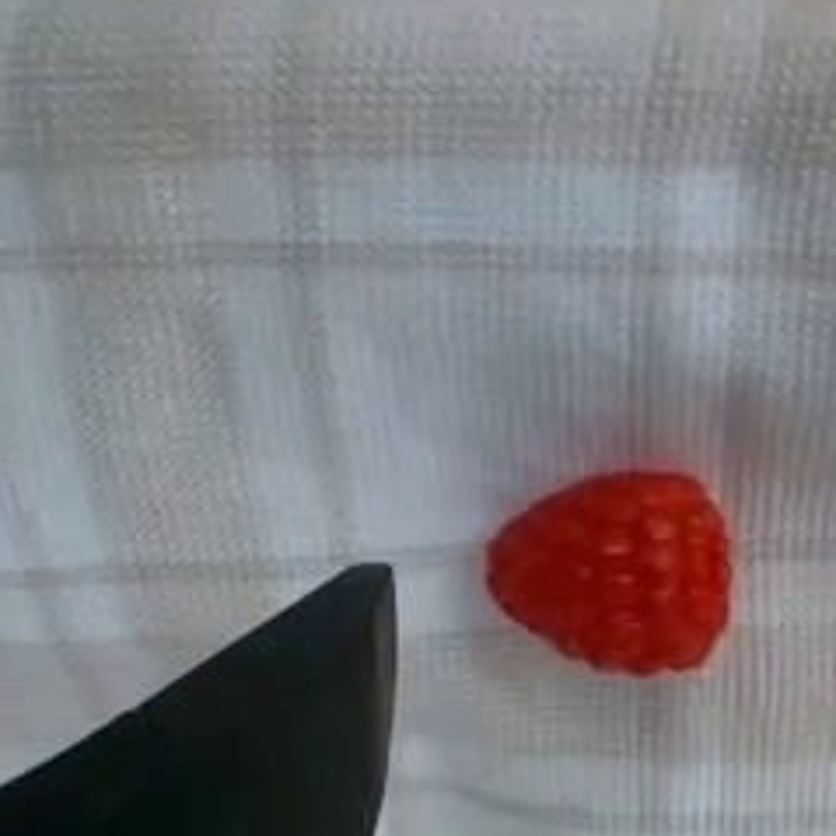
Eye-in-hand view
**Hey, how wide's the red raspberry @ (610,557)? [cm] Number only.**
2.8

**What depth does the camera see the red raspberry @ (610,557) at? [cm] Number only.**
12.5

